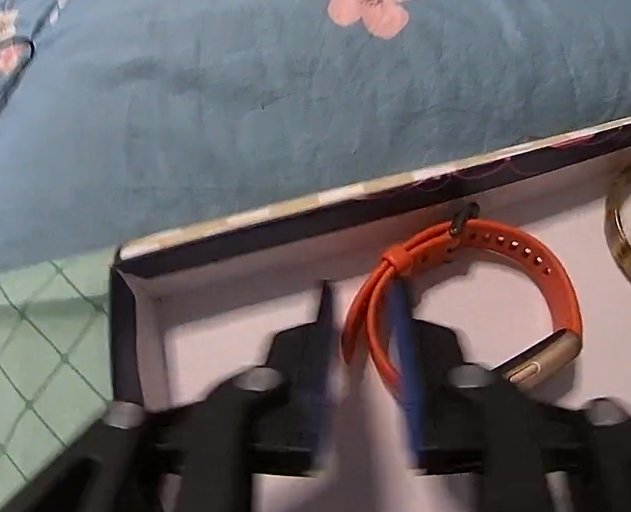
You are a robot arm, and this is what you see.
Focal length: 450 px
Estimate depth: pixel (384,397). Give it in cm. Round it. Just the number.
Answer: 13
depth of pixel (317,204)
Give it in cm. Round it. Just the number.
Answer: 13
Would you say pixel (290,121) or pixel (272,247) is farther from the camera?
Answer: pixel (290,121)
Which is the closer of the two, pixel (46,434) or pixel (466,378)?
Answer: pixel (466,378)
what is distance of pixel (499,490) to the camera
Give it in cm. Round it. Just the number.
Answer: 6
